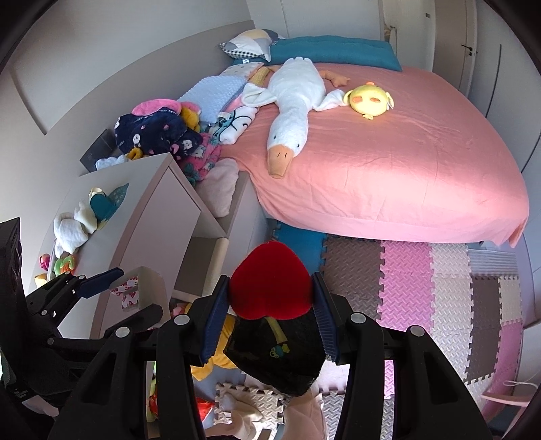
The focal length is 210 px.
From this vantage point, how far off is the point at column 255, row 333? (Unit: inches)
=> 31.6 inches
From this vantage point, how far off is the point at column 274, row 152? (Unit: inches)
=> 25.3 inches
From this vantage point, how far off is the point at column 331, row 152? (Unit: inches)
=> 26.1 inches
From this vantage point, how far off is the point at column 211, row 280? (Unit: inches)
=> 21.4 inches
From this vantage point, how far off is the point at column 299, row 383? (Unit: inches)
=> 20.5 inches
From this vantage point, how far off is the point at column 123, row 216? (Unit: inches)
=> 11.0 inches
